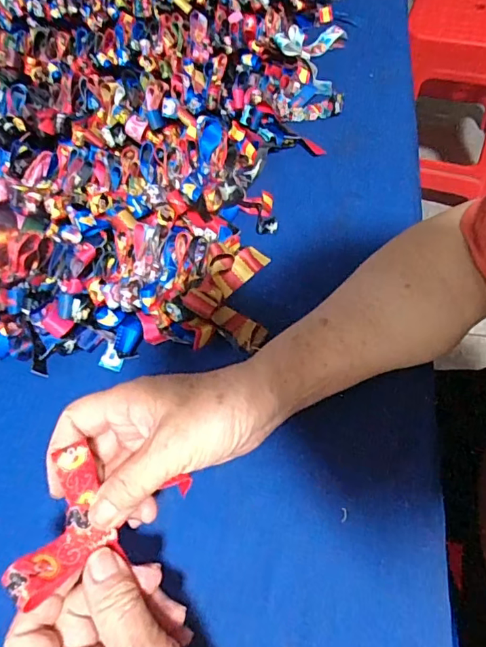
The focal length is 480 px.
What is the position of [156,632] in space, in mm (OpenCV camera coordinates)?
(-42, 151, 257)

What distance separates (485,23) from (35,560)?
1.18 metres

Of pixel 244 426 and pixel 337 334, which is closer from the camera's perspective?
pixel 244 426

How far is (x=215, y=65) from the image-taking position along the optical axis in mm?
527

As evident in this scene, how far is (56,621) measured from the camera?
10.97 inches

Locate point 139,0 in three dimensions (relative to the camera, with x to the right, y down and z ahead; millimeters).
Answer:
(-147, -460, 634)

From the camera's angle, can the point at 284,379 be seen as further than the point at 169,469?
Yes

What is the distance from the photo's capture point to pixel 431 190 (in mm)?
1243

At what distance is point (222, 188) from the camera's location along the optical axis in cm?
44.9

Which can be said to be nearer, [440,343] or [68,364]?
[440,343]

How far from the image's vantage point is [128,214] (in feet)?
1.50

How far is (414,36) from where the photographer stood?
945mm

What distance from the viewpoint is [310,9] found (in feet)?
2.00

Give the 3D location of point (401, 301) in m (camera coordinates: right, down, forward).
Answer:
(0.117, -0.017, 0.345)

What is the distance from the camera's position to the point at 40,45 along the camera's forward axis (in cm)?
61.1

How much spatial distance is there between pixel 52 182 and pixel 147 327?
20.9 centimetres

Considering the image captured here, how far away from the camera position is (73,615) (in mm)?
281

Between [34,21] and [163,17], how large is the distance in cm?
18.6

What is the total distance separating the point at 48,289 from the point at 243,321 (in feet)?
0.60

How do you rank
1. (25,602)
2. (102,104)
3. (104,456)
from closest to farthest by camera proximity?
(25,602) → (104,456) → (102,104)

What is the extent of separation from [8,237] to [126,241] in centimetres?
11.1

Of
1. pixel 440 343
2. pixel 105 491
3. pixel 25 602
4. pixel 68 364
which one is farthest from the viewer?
pixel 68 364

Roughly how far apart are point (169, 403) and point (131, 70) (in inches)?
17.50
